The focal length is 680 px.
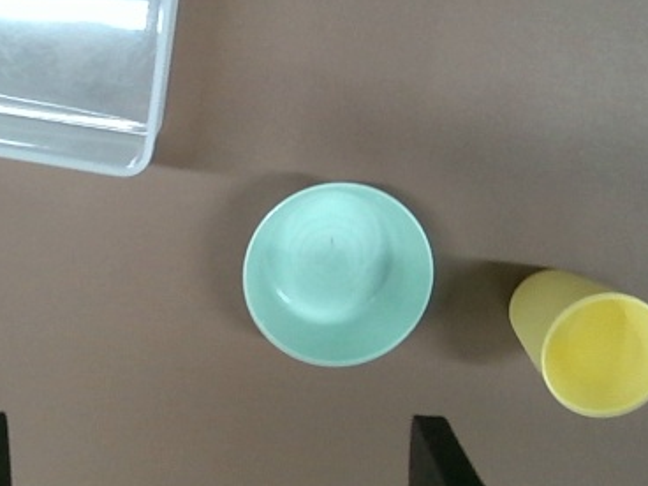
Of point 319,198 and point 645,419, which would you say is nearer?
point 319,198

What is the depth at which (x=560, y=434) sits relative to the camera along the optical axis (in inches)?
20.34

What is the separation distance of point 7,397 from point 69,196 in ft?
0.50

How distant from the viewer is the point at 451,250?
47.5 cm

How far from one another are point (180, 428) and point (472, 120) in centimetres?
29.3

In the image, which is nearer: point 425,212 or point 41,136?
point 41,136

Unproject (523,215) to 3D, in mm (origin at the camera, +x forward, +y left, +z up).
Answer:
(474, -133, 19)

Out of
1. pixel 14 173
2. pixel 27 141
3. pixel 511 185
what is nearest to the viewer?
pixel 27 141

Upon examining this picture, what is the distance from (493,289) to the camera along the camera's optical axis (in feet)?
1.59

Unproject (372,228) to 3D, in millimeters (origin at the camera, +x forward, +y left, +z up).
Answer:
(463, -31, 11)

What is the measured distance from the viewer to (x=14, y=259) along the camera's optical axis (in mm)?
444

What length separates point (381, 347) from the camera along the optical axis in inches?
17.96

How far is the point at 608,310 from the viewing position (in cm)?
45.1

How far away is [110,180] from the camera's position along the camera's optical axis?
438mm

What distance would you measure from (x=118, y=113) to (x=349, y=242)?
0.17 metres

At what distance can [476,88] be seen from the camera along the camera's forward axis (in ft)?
1.47

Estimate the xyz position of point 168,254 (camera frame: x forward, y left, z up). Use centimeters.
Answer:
(45.5, 10.5, -0.8)

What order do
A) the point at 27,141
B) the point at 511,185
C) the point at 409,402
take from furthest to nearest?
the point at 409,402 → the point at 511,185 → the point at 27,141

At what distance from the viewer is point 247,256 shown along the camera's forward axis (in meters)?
0.44

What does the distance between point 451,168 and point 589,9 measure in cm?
13.2

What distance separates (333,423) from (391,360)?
0.06 m

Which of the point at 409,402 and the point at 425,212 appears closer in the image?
the point at 425,212

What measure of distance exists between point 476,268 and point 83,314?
0.27 m
